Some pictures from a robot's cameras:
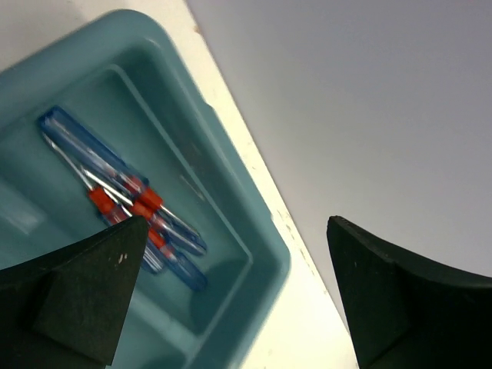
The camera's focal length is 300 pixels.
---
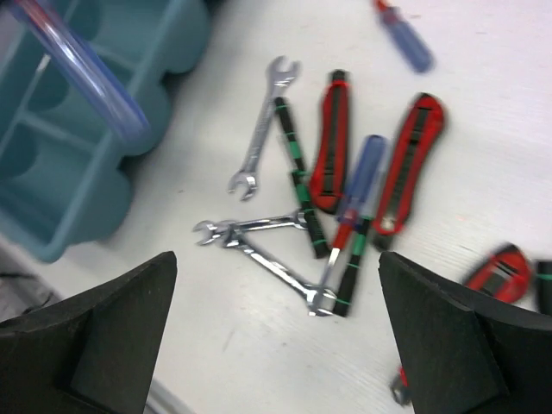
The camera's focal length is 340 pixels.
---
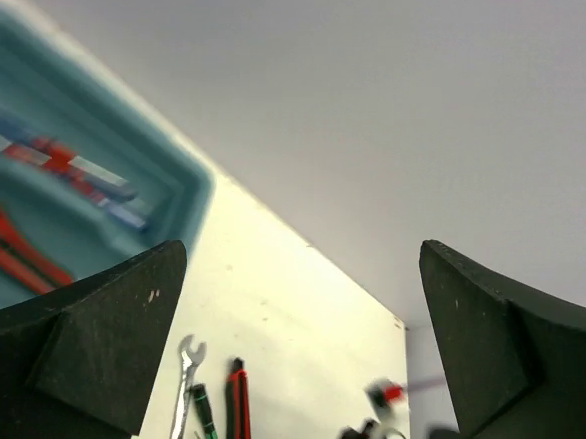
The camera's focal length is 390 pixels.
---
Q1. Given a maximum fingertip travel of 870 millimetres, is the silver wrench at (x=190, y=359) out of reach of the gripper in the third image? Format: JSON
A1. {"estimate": false}

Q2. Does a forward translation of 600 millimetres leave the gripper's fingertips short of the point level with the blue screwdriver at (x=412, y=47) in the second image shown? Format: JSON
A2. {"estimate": false}

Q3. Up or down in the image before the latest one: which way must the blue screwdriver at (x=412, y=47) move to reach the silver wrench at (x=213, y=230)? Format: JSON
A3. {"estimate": "down"}

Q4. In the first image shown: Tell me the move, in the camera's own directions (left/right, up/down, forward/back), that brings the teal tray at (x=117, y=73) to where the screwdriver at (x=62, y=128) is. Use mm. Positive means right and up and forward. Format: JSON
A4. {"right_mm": -43, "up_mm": -37, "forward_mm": 8}

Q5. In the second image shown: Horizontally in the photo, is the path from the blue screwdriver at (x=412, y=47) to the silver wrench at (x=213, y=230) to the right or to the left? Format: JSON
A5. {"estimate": "left"}

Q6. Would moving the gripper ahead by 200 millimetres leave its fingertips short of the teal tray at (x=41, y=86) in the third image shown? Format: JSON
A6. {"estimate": true}

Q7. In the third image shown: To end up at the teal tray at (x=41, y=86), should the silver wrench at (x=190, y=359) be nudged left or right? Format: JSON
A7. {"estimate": "left"}

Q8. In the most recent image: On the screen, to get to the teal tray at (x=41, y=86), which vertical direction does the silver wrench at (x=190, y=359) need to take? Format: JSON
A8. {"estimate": "up"}

